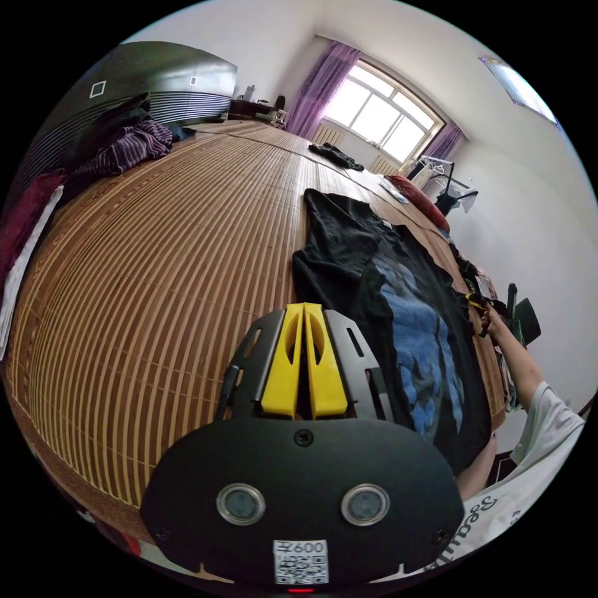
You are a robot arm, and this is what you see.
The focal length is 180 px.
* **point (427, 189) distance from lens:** 3.38 metres
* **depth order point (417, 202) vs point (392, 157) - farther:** Point (392, 157)
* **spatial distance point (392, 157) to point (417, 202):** 3.92 metres
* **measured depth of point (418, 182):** 3.13 metres
